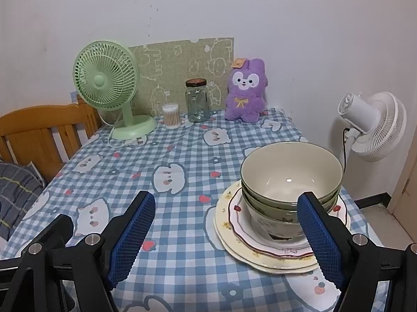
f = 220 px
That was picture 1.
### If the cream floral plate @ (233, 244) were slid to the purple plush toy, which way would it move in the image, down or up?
up

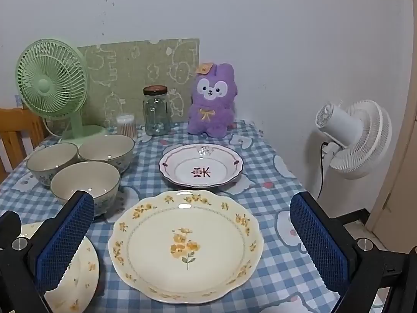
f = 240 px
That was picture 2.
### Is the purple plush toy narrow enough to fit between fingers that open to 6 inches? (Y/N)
Y

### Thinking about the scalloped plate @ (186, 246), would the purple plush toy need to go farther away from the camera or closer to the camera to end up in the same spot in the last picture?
closer

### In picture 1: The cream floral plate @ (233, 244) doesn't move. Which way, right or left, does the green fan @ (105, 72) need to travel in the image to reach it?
right

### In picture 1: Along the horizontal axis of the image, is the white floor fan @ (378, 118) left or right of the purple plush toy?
right

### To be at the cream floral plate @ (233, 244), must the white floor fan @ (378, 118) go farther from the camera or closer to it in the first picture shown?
closer

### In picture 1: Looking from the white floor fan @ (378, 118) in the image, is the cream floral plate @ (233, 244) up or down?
down

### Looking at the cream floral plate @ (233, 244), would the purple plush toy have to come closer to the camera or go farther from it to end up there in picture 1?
closer

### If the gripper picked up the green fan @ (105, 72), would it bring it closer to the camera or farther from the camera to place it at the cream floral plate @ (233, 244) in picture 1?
closer

